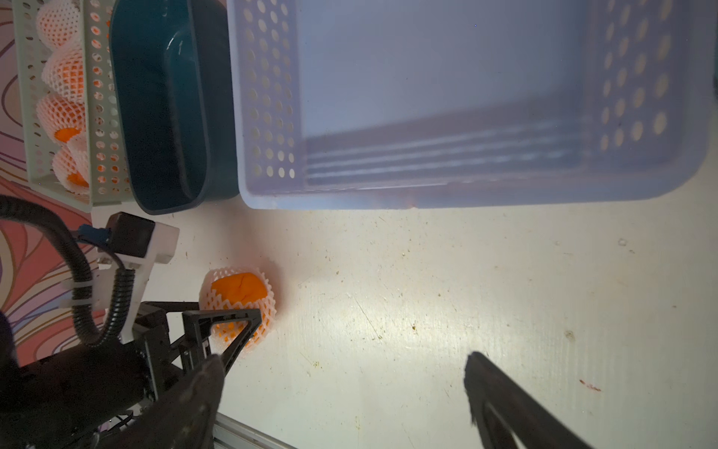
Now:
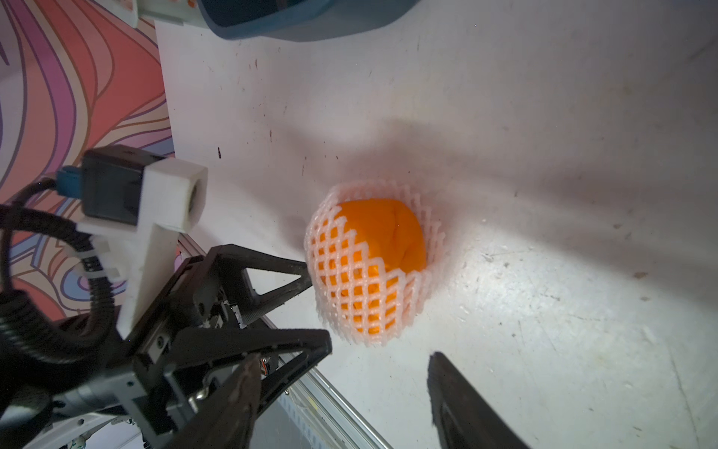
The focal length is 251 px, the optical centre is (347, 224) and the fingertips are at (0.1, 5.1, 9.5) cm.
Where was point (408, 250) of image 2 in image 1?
[248, 294]
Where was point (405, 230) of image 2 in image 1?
[247, 285]
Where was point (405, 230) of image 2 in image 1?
[247, 285]
